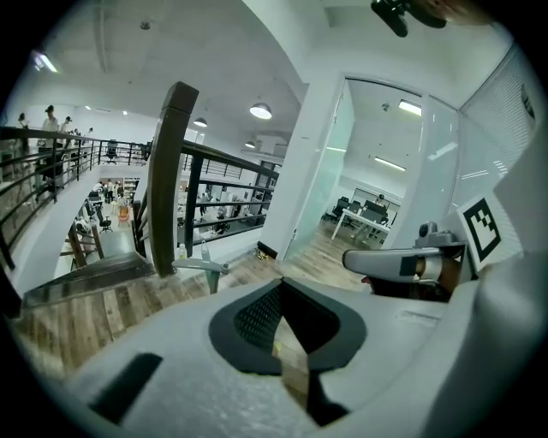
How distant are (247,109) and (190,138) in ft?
9.14

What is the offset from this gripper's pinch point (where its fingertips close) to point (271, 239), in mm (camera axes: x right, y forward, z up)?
(-105, 1430, -231)

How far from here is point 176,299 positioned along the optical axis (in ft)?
2.13

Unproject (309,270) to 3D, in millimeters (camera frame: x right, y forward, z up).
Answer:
(379, 1516, -678)

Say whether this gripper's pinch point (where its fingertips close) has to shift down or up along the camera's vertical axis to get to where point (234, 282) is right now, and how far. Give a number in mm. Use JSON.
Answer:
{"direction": "down", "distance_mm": 517}

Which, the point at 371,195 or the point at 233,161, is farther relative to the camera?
the point at 371,195

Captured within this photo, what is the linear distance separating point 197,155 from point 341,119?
1588 mm

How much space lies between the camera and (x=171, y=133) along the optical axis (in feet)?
1.61

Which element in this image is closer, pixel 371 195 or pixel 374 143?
pixel 374 143

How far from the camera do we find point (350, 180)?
4.82m

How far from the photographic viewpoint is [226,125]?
15.304ft

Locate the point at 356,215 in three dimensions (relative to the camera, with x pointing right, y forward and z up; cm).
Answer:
(191.1, 291.2, 3.2)

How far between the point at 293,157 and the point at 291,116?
3.68 m

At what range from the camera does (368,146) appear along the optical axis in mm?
3942

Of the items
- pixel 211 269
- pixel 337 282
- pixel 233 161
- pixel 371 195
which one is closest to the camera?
pixel 211 269

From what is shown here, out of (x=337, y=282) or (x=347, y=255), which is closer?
(x=347, y=255)

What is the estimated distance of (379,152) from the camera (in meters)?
3.77

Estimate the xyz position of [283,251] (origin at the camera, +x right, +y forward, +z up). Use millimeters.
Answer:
(57, 1489, -409)

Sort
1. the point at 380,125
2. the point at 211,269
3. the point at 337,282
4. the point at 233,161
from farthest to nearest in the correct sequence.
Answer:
the point at 380,125 → the point at 337,282 → the point at 233,161 → the point at 211,269

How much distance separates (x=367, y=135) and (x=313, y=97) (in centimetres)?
365.0

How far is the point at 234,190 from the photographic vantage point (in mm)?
7627

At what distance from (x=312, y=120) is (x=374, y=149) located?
443.0 cm

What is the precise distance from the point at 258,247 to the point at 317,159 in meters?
1.25

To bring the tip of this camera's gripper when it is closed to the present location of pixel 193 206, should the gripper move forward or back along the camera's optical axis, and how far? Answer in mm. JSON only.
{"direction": "forward", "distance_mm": 723}

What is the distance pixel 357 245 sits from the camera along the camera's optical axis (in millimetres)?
3210

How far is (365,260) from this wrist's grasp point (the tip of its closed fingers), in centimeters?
8.4

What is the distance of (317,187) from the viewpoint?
1425 mm
